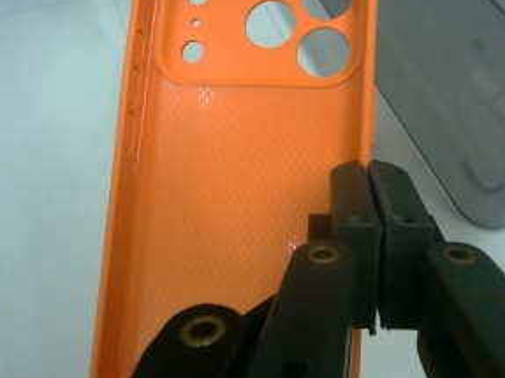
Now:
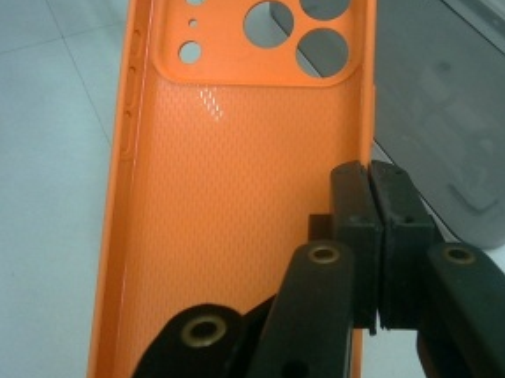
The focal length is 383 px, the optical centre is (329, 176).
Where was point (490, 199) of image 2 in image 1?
[499, 178]
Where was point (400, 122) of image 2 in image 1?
[421, 97]
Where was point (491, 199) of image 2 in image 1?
[501, 178]
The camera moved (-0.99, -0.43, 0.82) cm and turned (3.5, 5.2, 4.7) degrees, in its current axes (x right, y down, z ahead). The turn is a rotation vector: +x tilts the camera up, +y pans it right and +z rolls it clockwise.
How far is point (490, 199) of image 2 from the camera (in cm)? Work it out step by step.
In image 1: (499, 178)
Lens distortion: small
Without the rotation = (499, 178) rotated by (-3.5, -5.2, -4.7) degrees = (460, 189)
Shift in x = 460 - 490 = -30 px
Pixels from centre = 460 - 329 = 131 px
Depth = (focal length * move right - pixels from centre * move ahead) / shift = (383 * (-0.99) - 131 * 0.82) / (-30) = (-379.17 - 107.42) / (-30) = -486.59 / (-30) = 16.2 cm
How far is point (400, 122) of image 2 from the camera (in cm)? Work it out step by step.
In image 1: (421, 97)
Lens distortion: small
Without the rotation = (421, 97) rotated by (-3.5, -5.2, -4.7) degrees = (379, 117)
Shift in x = 379 - 400 = -21 px
Pixels from centre = 379 - 329 = 50 px
Depth = (focal length * move right - pixels from centre * move ahead) / shift = (383 * (-0.99) - 50 * 0.82) / (-21) = (-379.17 - 41) / (-21) = -420.17 / (-21) = 20.0 cm
